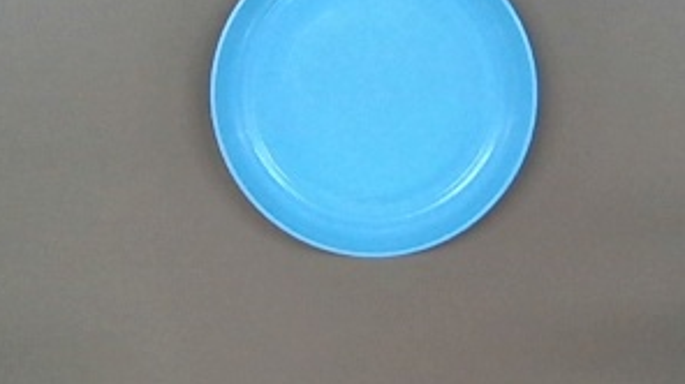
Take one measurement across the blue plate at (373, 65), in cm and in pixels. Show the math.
True size ≈ 19.7 cm
Opposite edges: (211, 93), (535, 93)
Size in the image = 535 - 211 = 324 px
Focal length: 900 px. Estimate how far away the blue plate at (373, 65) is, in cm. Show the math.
Depth = focal length × true size / size in the image = 900 × 19.7 / 324 = 54.7 cm
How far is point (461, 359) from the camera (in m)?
0.600
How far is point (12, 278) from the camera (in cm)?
59.5
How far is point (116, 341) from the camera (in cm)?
60.3
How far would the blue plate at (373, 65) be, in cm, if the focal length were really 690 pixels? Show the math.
Depth = focal length × true size / size in the image = 690 × 19.7 / 324 = 42.0 cm
